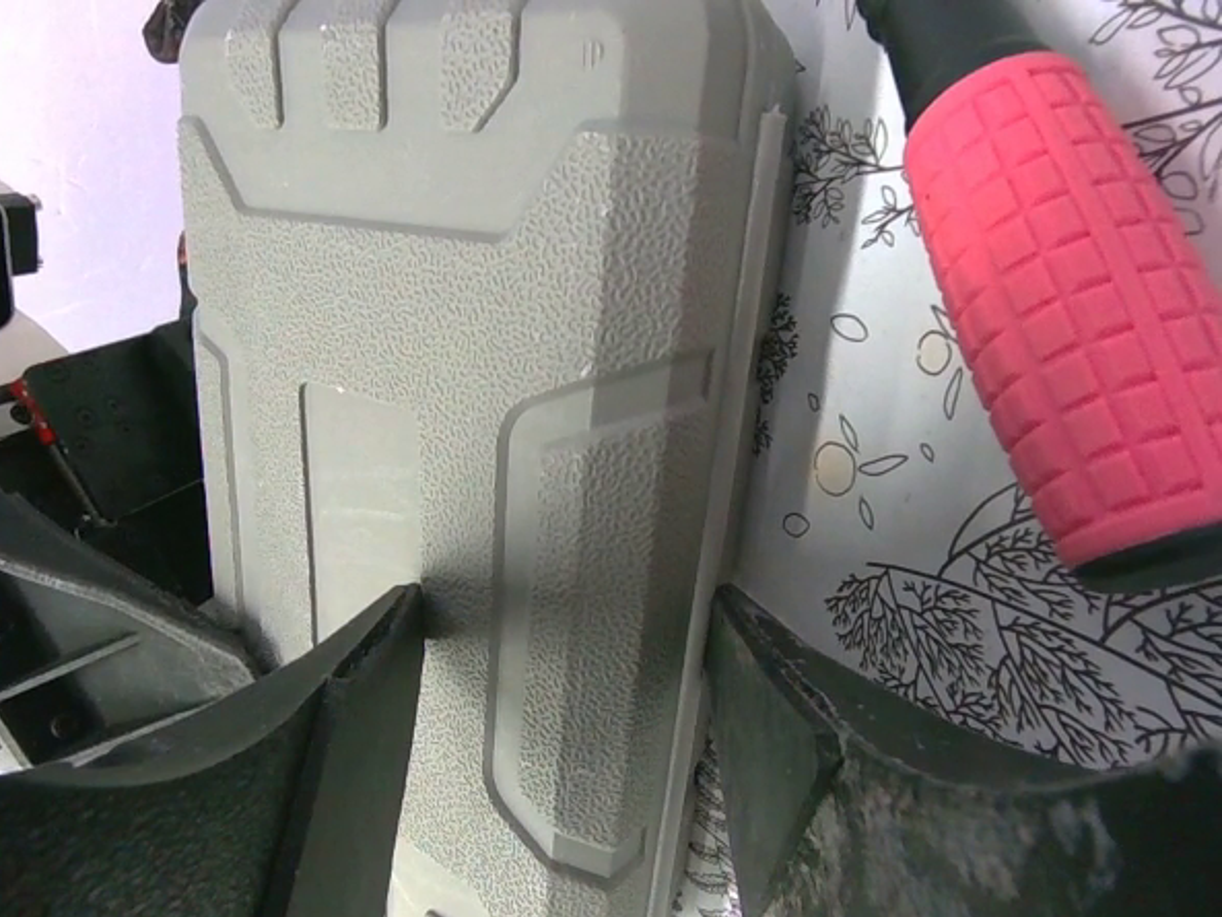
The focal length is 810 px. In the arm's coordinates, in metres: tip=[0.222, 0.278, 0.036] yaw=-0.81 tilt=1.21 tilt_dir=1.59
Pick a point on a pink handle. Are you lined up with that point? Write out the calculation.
Pink handle: at (1082, 299)
Spot straight below the gripper: (566, 604)
Offset right in the image ≈ 0.081 m
Offset up in the image ≈ 0.050 m
Image right, in the arm's axes = (cos(yaw), sin(yaw)) = (cos(-0.81), sin(-0.81)) = (0.689, -0.724)
Image up, in the arm's axes = (-sin(yaw), cos(yaw)) = (0.724, 0.689)
Move = offset right × image right + offset up × image up = 0.081 × (0.689, -0.724) + 0.050 × (0.724, 0.689) = (0.092, -0.024) m
Target = tip + move = (0.222, 0.278) + (0.092, -0.024) = (0.314, 0.254) m
Distance to move = √(0.092² + (-0.024)²) = 0.095 m
Lined up (within 0.02 m)? 0.095 ≥ 0.02, so no
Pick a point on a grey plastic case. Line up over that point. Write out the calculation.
Grey plastic case: at (483, 221)
Spot straight below the gripper: (566, 604)
Offset right in the image ≈ 0.007 m, ignoring height (the point only appears left of the landing spot because of the viewpoint)
Offset up in the image ≈ 0.065 m
Image right, in the arm's axes = (cos(yaw), sin(yaw)) = (cos(-0.81), sin(-0.81)) = (0.689, -0.724)
Image up, in the arm's axes = (-sin(yaw), cos(yaw)) = (0.724, 0.689)
Move = offset right × image right + offset up × image up = 0.007 × (0.689, -0.724) + 0.065 × (0.724, 0.689) = (0.052, 0.040) m
Target = tip + move = (0.222, 0.278) + (0.052, 0.040) = (0.274, 0.318) m
Distance to move = √(0.052² + 0.040²) = 0.066 m
Already lined up (within 0.02 m)? 0.066 ≥ 0.02, so no
